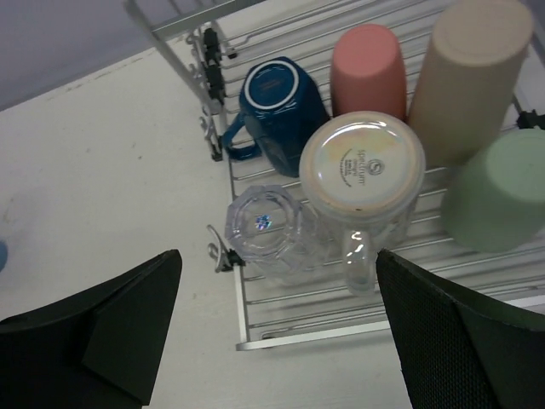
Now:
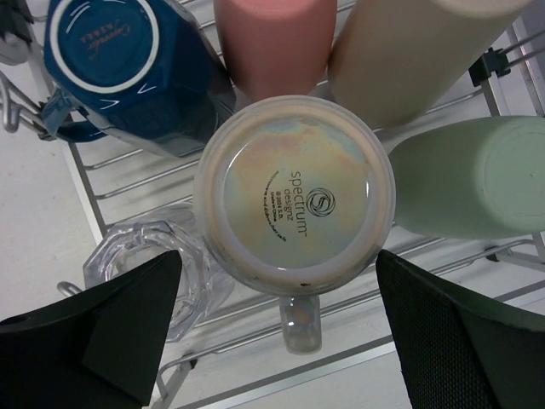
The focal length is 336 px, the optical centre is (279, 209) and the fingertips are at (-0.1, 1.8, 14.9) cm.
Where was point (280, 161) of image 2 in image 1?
[353, 143]
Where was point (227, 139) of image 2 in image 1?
[324, 130]
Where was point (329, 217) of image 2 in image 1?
[380, 175]
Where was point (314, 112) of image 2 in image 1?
[377, 118]
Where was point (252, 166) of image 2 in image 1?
[336, 145]
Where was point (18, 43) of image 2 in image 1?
[218, 103]
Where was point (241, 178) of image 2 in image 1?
[329, 151]
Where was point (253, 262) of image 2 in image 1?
[328, 194]
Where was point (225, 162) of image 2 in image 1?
[321, 142]
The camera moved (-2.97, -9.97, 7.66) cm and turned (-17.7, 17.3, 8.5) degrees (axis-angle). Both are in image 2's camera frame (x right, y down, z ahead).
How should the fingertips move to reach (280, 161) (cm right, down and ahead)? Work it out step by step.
Match in image 1: (353, 143)
Lens distortion: small
Corrected for the turn = (353, 143) rotated by (17.7, -17.3, -8.5) degrees = (232, 22)
Disparity in y = 22 - 161 = -139 px
Pixels from centre = 22 - 209 = -187 px
Depth = (focal length * move down - pixels from centre * move ahead) / disparity = (336 * (-9.97) - (-187) * 7.66) / (-139) = (-3349.92 - (-1432.42)) / (-139) = -1917.5 / (-139) = 13.8 cm
Right of the camera = (x - centre x) * depth / focal length = (280 - 279) * 13.8 / 336 = 0.0 cm
Down from the camera = (y - centre y) * depth / focal length = (161 - 209) * 13.8 / 336 = -2.0 cm
Offset = (right, down, depth) - fingertips = (0.0, -2.0, 13.8) - (-0.1, 1.8, 14.9) = (0.1, -3.8, -1.1) cm
Between the fingers? no
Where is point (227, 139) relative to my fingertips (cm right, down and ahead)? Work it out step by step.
Match in image 1: (324, 130)
Lens distortion: small
Corrected for the turn = (324, 130) rotated by (17.7, -17.3, -8.5) degrees = (198, 7)
Disparity in y = 7 - 139 = -132 px
Pixels from centre = 7 - 209 = -202 px
Depth = (focal length * move down - pixels from centre * move ahead) / disparity = (336 * (-9.97) - (-202) * 7.66) / (-132) = (-3349.92 - (-1547.32)) / (-132) = -1802.6 / (-132) = 13.7 cm
Right of the camera = (x - centre x) * depth / focal length = (227 - 279) * 13.7 / 336 = -2.1 cm
Down from the camera = (y - centre y) * depth / focal length = (139 - 209) * 13.7 / 336 = -2.9 cm
Offset = (right, down, depth) - fingertips = (-2.1, -2.9, 13.7) - (-0.1, 1.8, 14.9) = (-2.0, -4.7, -1.2) cm
Between the fingers? no
